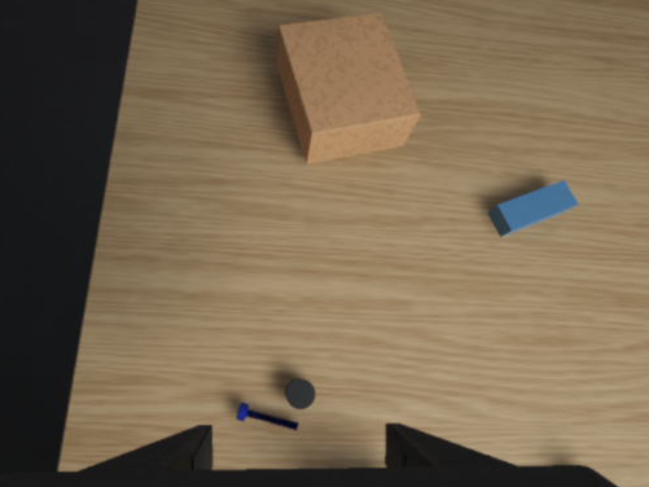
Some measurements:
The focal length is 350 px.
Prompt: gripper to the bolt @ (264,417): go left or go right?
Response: I'd say left.

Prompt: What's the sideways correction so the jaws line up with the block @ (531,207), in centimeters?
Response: 18.5 cm to the right to line up with the block @ (531,207).

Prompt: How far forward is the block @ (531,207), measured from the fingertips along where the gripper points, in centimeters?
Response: 16.0 cm.

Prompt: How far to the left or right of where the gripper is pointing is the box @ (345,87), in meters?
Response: I'd say 0.035 m to the right.

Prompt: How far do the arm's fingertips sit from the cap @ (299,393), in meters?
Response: Roughly 0.106 m.

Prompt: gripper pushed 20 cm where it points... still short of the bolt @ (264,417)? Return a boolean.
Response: false

